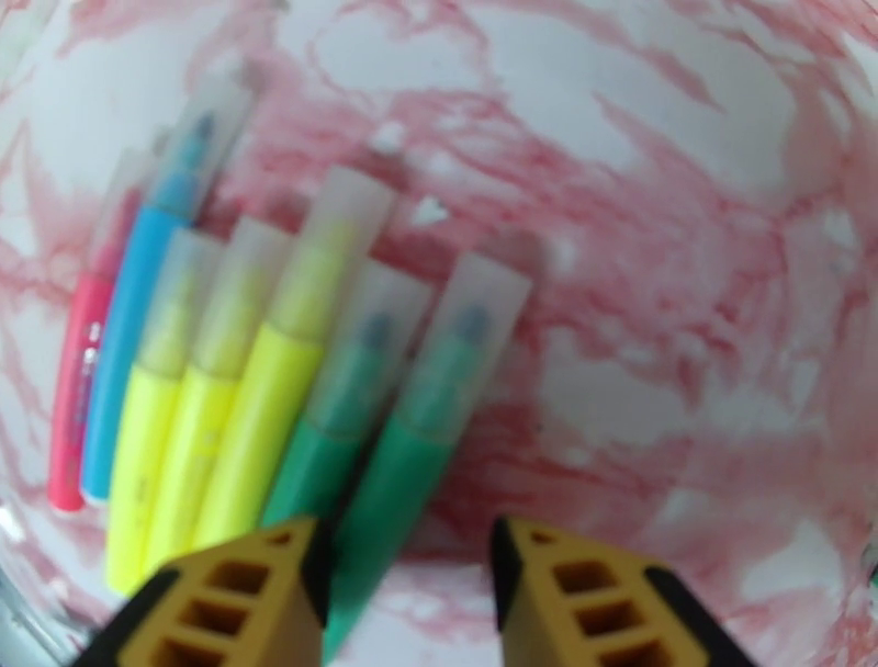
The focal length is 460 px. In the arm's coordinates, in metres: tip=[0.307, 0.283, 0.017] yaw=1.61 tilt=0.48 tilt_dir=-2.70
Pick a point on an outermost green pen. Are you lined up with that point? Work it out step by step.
Outermost green pen: at (407, 461)
Going straight down, the gripper lands at: (433, 521)
Error right in the image: about -0.003 m
Error up in the image: about 0.021 m
Image right, in the arm's axes = (cos(yaw), sin(yaw)) = (cos(1.61), sin(1.61)) = (-0.039, 0.999)
Image up, in the arm's axes = (-sin(yaw), cos(yaw)) = (-0.999, -0.039)
Move = error right * image right + error up * image up = -0.003 * (-0.039, 0.999) + 0.021 * (-0.999, -0.039) = (-0.021, -0.004) m
Goal = tip + move = (0.307, 0.283) + (-0.021, -0.004) = (0.286, 0.279) m
Distance to move = sqrt((-0.021)^2 + (-0.004)^2) = 0.021 m
Lined up (within 0.02 m)? 0.021 >= 0.02, so no
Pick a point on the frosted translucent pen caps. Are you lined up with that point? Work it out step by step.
Frosted translucent pen caps: at (349, 218)
Going straight down, the gripper lands at: (433, 521)
Error right in the image: about -0.016 m
Error up in the image: about 0.069 m
Image right, in the arm's axes = (cos(yaw), sin(yaw)) = (cos(1.61), sin(1.61)) = (-0.039, 0.999)
Image up, in the arm's axes = (-sin(yaw), cos(yaw)) = (-0.999, -0.039)
Move = error right * image right + error up * image up = -0.016 * (-0.039, 0.999) + 0.069 * (-0.999, -0.039) = (-0.068, -0.019) m
Goal = tip + move = (0.307, 0.283) + (-0.068, -0.019) = (0.239, 0.264) m
Distance to move = sqrt((-0.068)^2 + (-0.019)^2) = 0.071 m
Lined up (within 0.02 m)? 0.071 >= 0.02, so no
